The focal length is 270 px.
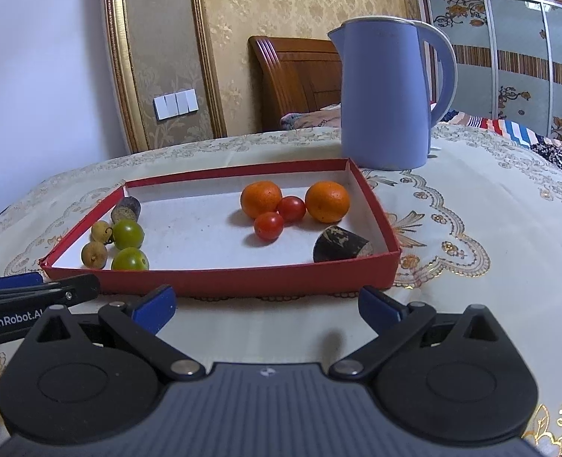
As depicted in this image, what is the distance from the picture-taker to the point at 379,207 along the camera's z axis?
228 millimetres

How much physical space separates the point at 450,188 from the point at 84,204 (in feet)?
1.926

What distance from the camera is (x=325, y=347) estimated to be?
0.158 metres

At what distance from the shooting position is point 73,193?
478 millimetres

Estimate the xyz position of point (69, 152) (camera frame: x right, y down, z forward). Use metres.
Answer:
(-0.789, -0.280, 0.788)

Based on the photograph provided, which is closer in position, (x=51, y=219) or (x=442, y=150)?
(x=51, y=219)

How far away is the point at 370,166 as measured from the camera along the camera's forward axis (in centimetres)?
39.7

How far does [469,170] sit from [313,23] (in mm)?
1454

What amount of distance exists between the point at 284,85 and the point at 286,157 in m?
0.885

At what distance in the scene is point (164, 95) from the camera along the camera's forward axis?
898mm

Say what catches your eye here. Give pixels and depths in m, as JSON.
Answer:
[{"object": "red tray", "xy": [237, 280], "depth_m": 0.184}, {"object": "tall blue kettle", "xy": [388, 91], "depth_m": 0.339}]

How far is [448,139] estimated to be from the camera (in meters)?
0.503

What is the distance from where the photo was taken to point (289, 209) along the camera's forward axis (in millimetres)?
269

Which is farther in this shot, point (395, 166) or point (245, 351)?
point (395, 166)

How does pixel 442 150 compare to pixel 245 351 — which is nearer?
pixel 245 351

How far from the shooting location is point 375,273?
18.2 centimetres

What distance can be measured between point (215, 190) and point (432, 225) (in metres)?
0.266

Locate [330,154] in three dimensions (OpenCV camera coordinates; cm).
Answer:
(8.7, -12.8, 46.7)
